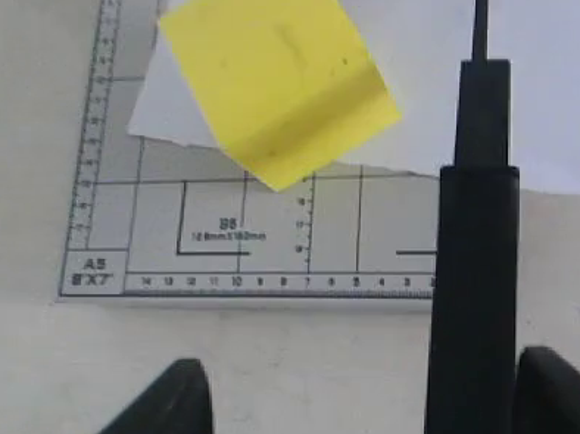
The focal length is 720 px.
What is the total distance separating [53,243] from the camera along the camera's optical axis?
1.250ft

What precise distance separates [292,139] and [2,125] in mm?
209

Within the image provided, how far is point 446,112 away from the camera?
29.6 centimetres

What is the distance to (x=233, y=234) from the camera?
311 mm

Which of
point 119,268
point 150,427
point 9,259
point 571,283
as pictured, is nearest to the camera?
point 150,427

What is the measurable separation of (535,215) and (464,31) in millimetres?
85

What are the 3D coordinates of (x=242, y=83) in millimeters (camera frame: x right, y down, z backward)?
(-17, -47, -258)

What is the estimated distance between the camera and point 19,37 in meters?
0.420

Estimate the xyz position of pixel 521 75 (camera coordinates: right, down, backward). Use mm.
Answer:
(107, -66, -328)

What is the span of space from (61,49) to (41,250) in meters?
0.112

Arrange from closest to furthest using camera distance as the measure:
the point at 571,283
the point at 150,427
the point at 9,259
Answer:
the point at 150,427 < the point at 571,283 < the point at 9,259

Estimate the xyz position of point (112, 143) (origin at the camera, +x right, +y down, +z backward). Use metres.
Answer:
(-0.081, -0.034, -0.342)

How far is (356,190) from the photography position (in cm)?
29.9

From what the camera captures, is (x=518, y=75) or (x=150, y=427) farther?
(x=518, y=75)

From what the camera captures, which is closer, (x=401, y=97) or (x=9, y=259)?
(x=401, y=97)

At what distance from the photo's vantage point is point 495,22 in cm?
33.9

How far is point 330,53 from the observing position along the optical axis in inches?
9.81

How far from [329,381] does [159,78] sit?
159mm

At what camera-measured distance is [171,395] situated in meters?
0.104

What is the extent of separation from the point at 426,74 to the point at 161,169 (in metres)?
0.124

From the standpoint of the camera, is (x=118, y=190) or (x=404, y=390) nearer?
(x=404, y=390)

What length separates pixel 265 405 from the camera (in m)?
0.327

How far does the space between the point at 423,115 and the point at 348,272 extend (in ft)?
0.240
